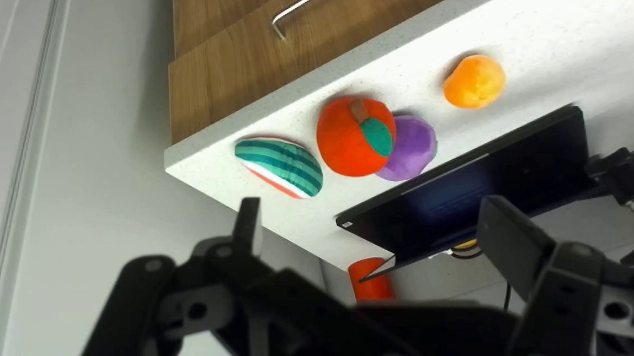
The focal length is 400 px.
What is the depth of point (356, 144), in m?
0.379
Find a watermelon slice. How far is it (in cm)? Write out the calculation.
Pixel: (282, 165)
Edge pixels: (243, 139), (322, 187)
Size in the image = √((322 - 243)² + (187 - 139)²) = 92 px
Physical size ≈ 10.7 cm
Distance from the camera = focal length × physical size / size in the image = 400 × 10.7 / 92 = 46.5 cm
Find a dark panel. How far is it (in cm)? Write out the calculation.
Pixel: (447, 185)
Edge pixels: (375, 244), (587, 144)
Size in the image = √((587 - 375)² + (244 - 144)²) = 234 px
Physical size ≈ 34.0 cm
Distance from the camera = focal length × physical size / size in the image = 400 × 34.0 / 234 = 58.1 cm
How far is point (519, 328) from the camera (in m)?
0.077
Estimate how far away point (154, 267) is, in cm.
10.6
